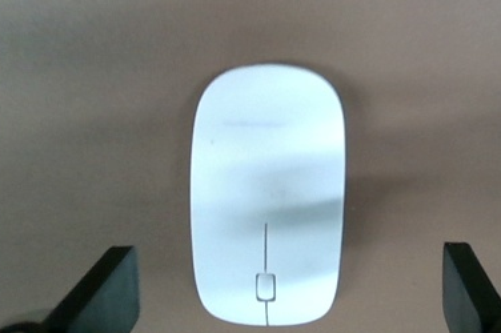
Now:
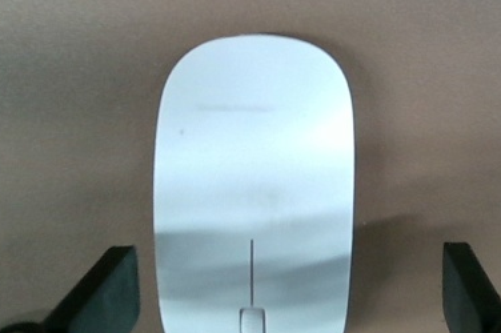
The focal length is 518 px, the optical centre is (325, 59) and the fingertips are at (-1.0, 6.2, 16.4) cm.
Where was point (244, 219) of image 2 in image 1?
[260, 207]
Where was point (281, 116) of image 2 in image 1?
[289, 130]
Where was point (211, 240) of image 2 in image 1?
[234, 223]
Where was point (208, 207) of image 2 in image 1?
[232, 198]
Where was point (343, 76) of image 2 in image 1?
[337, 98]
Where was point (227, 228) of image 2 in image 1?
[247, 214]
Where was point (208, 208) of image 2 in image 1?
[232, 199]
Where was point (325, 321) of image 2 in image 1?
[322, 283]
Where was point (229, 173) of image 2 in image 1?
[249, 173]
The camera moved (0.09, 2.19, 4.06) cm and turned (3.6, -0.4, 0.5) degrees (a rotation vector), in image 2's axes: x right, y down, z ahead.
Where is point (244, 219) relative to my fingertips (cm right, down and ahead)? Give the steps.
Match in image 1: (260, 207)
Lens distortion: small
Without the rotation = (260, 207) rotated by (-3.6, 0.4, -0.5) degrees = (264, 243)
Parallax in y = 243 - 219 = 24 px
Pixels from centre = 243 - 59 = 184 px
Depth = (focal length × move down - pixels from centre × move ahead) / parallax = (518 × 2.19 - 184 × 4.06) / 24 = (1134.42 - 747.04) / 24 = 387.38 / 24 = 16.1 cm
Right of the camera = (x - centre x) × depth / focal length = (244 - 325) × 16.1 / 518 = -2.5 cm
Down from the camera = (y - centre y) × depth / focal length = (219 - 59) × 16.1 / 518 = 5.0 cm
From the fingertips = (right, down, depth) - fingertips = (-2.5, 5.0, 16.1) - (-1.0, 6.2, 16.4) = (-1.5, -1.2, -0.3) cm
Would the fingertips close on that exact spot? maybe
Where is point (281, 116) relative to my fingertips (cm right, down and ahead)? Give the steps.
Match in image 1: (289, 130)
Lens distortion: small
Without the rotation = (289, 130) rotated by (-3.6, 0.4, -0.5) degrees = (293, 164)
Parallax in y = 164 - 116 = 48 px
Pixels from centre = 164 - 59 = 105 px
Depth = (focal length × move down - pixels from centre × move ahead) / parallax = (518 × 2.19 - 105 × 4.06) / 48 = (1134.42 - 426.3) / 48 = 708.12 / 48 = 14.8 cm
Right of the camera = (x - centre x) × depth / focal length = (281 - 325) × 14.8 / 518 = -1.3 cm
Down from the camera = (y - centre y) × depth / focal length = (116 - 59) × 14.8 / 518 = 1.6 cm
From the fingertips = (right, down, depth) - fingertips = (-1.3, 1.6, 14.8) - (-1.0, 6.2, 16.4) = (-0.3, -4.6, -1.6) cm
Would the fingertips close on that exact spot? no
